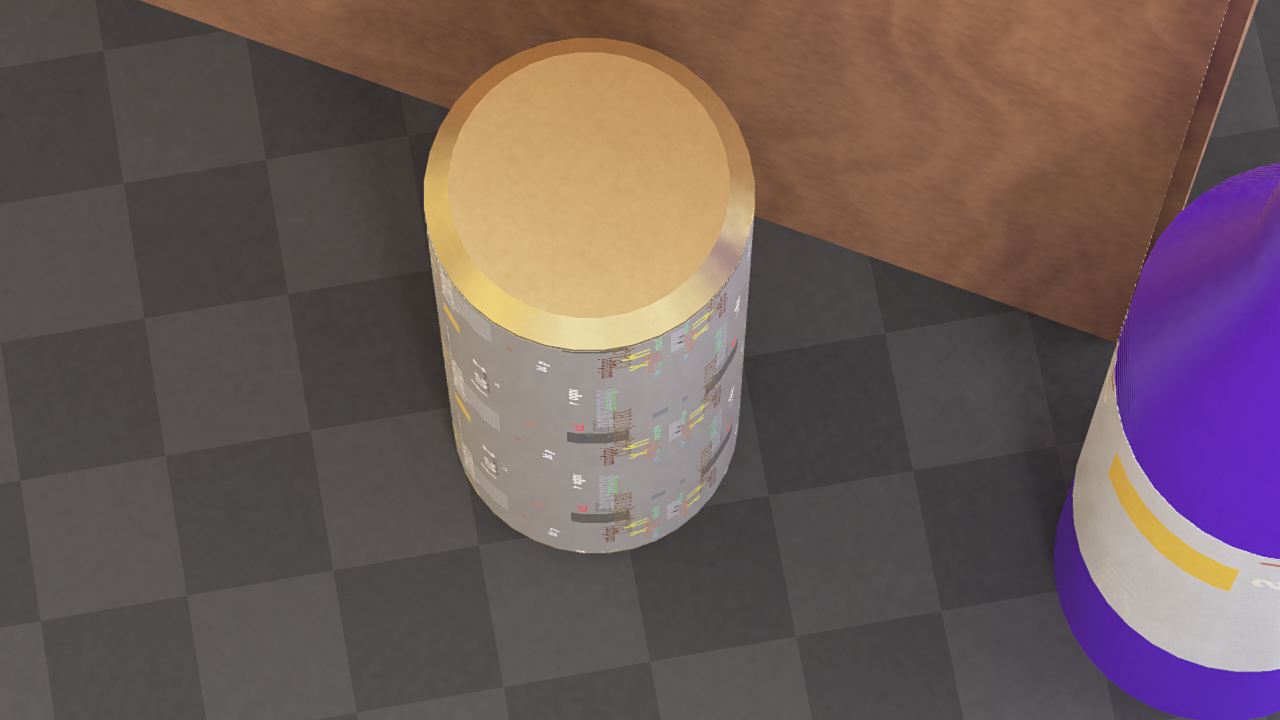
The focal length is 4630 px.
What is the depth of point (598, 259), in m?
0.73
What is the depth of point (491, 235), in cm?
73.4
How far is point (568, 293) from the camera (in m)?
0.73
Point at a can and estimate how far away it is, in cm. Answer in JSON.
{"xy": [592, 289], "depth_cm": 73.2}
